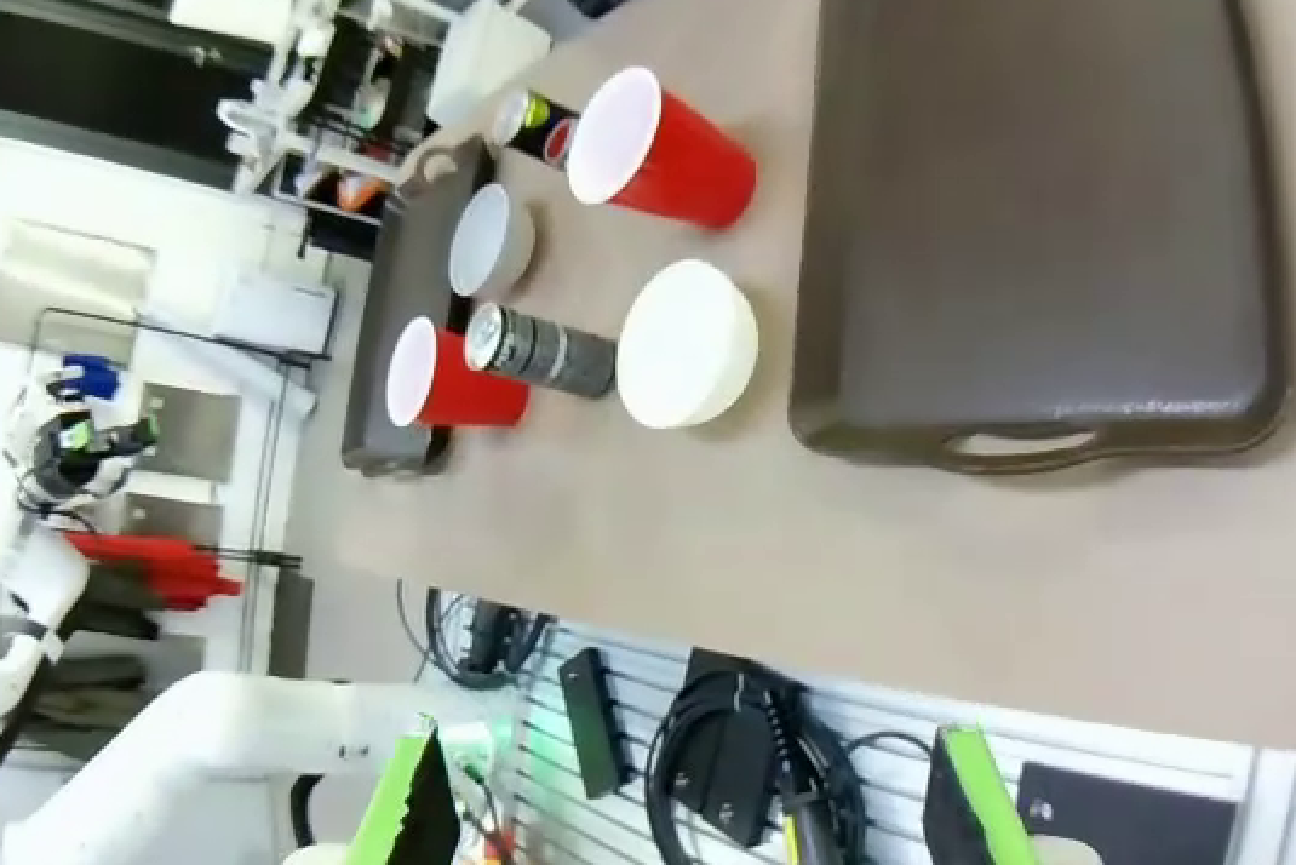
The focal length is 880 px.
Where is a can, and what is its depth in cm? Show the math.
Location: (551, 354)
Endpoints: (531, 384), (548, 324)
Apparent size = sqrt((548 - 531)**2 + (384 - 324)**2) = 62 px
Physical size ~ 4.7 cm
Distance = focal length * physical size / apparent size = 880 * 4.7 / 62 = 66.7 cm
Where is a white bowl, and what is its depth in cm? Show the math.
Location: (497, 231)
Endpoints: (477, 293), (510, 192)
Apparent size = sqrt((510 - 477)**2 + (293 - 192)**2) = 106 px
Physical size ~ 10.1 cm
Distance = focal length * physical size / apparent size = 880 * 10.1 / 106 = 83.8 cm
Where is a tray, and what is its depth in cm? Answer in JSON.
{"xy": [1040, 262], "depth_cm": 41.9}
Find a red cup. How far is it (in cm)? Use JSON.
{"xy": [648, 153], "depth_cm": 52.3}
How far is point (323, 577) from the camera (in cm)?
387.8
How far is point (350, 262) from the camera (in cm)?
383.1
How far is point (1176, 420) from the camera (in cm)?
35.7
